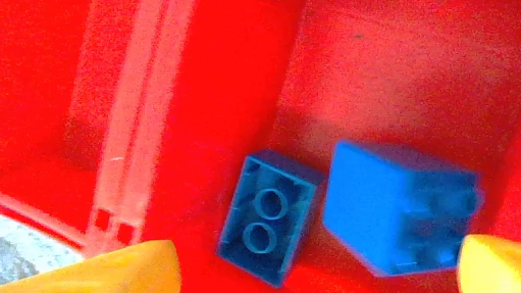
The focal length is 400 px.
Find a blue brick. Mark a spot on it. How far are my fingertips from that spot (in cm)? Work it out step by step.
Where the fingertips would meet: pixel (319, 258), depth ≈ 9.3 cm
Blue brick: pixel (271, 204), depth ≈ 16.4 cm
Ahead = object depth - fingertip depth = 16.4 - 9.3 = 7.1 cm
Right of the fingertips ≈ -1.9 cm
Down from the fingertips ≈ 0.5 cm
Total distance = √(ahead² + right² + down²) = √(7.1² + (-1.9)² + 0.5²) = 7.4 cm
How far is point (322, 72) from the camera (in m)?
0.176
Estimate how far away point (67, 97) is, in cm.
21.7
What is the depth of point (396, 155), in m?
0.129
